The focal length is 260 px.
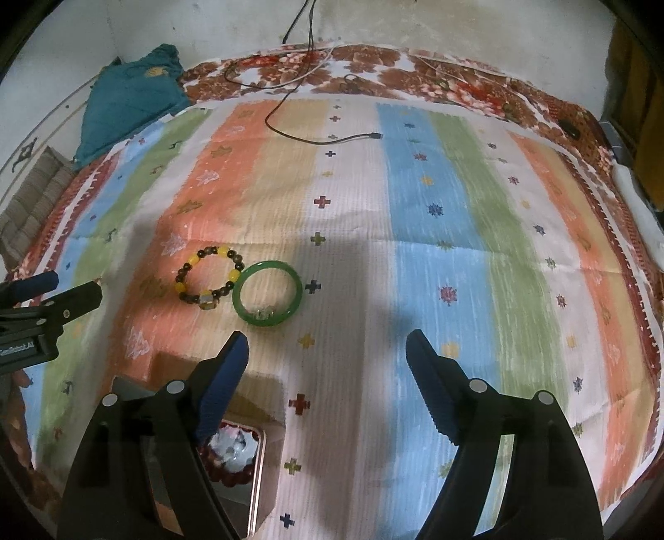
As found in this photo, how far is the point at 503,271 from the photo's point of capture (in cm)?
25.4

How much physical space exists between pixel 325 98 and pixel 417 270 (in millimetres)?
456

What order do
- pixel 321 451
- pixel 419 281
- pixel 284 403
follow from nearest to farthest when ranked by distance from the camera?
pixel 321 451 → pixel 284 403 → pixel 419 281

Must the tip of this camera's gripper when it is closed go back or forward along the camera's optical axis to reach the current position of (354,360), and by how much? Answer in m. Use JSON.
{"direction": "forward", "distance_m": 0.085}

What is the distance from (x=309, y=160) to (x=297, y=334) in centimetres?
25.7

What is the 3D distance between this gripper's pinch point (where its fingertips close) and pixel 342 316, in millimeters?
107

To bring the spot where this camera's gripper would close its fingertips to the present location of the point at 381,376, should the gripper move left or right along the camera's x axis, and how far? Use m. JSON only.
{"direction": "right", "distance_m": 0.043}

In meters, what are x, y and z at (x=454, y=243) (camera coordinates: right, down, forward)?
(0.143, -0.033, 0.271)

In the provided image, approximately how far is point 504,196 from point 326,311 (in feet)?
1.080

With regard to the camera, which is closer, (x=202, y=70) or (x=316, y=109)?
(x=316, y=109)

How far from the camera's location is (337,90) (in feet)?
1.659

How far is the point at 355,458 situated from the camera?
6.58 inches

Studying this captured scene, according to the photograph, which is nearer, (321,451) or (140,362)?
(321,451)

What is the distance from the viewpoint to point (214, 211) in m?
0.307

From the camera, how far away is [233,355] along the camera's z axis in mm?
101

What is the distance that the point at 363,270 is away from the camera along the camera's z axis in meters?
0.258

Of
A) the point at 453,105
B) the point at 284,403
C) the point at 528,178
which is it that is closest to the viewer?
the point at 284,403

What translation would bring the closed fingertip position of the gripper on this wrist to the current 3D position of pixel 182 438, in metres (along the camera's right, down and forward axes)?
(-0.042, 0.009, -0.079)

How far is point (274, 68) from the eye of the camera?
0.564 metres

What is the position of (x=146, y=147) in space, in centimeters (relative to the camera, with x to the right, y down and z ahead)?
(-42.8, -28.9, 42.4)

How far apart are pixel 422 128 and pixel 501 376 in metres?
0.433

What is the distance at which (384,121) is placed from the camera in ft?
1.363

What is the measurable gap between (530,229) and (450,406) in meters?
0.355

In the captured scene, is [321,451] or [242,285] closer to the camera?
[321,451]

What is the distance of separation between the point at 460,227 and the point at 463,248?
0.032 metres

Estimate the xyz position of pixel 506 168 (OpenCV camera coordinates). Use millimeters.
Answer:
(326, -193, 364)

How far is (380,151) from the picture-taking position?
36.4cm
